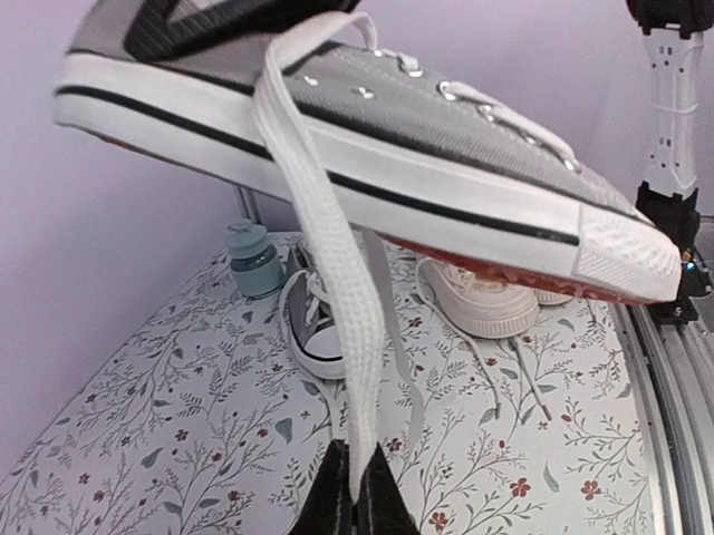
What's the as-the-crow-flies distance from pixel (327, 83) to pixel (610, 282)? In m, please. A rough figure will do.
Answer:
0.10 meters.
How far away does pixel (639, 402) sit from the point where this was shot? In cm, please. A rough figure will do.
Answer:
29 centimeters.
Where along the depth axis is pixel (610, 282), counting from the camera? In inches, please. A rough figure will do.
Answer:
4 inches.
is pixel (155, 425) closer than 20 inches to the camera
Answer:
Yes.
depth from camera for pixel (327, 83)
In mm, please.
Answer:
103 millimeters.
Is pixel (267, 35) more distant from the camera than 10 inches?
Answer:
No.
